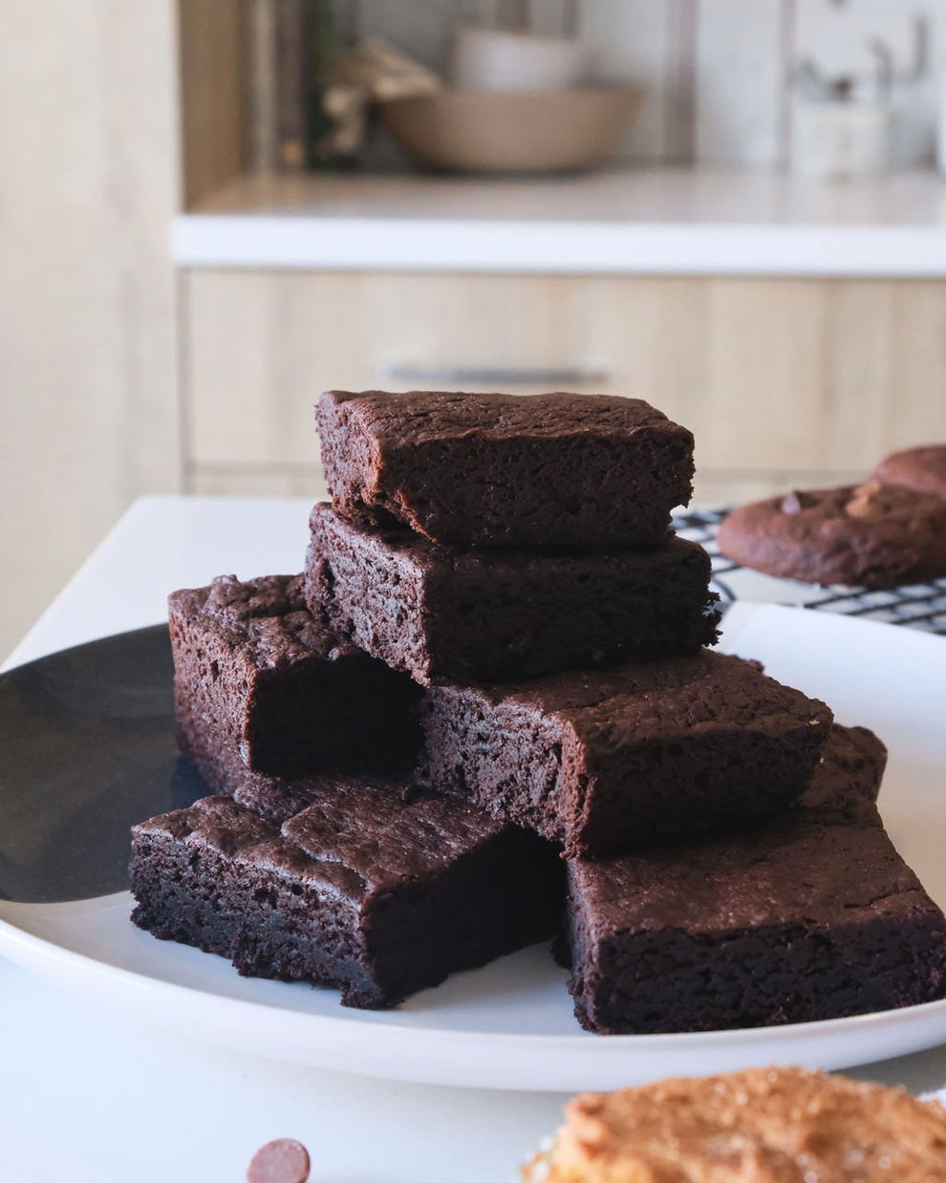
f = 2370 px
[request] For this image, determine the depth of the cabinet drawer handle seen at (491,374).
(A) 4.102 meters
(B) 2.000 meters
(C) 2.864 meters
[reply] (B)
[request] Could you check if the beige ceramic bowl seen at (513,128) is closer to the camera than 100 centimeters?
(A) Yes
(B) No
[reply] (B)
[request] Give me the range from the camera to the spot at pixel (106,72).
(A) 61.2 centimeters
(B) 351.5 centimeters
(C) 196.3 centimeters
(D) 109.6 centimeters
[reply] (C)
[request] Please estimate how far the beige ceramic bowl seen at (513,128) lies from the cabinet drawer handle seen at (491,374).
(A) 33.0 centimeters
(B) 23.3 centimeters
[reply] (A)
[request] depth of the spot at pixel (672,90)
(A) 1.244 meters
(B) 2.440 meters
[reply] (B)
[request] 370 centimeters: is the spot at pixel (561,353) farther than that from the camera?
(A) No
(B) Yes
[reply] (A)
